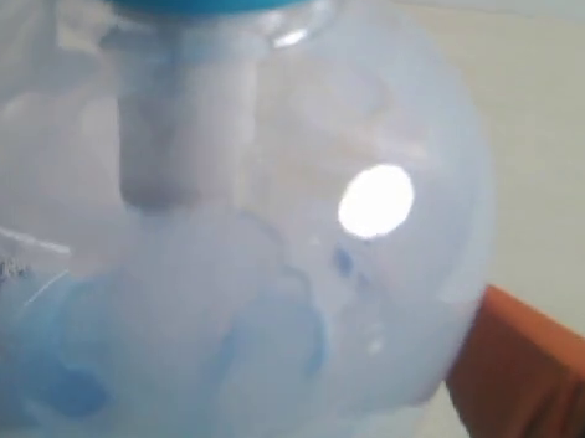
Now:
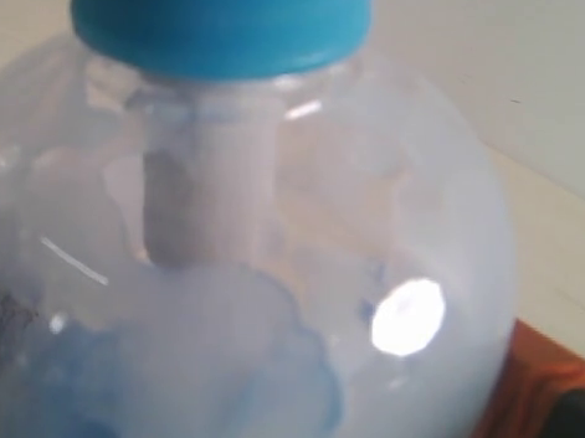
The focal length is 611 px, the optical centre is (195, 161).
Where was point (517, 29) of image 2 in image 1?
out of view
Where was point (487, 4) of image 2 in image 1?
out of view
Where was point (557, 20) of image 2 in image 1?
out of view
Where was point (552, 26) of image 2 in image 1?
out of view
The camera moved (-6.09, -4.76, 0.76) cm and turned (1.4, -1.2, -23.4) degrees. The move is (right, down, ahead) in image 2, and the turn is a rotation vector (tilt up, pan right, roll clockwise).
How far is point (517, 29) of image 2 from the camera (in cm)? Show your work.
Match in image 1: out of view, so can't triangulate
Depth by eye ≈ 46.6 cm
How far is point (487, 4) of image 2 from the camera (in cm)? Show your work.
Match in image 1: out of view, so can't triangulate
Depth by eye ≈ 46.6 cm
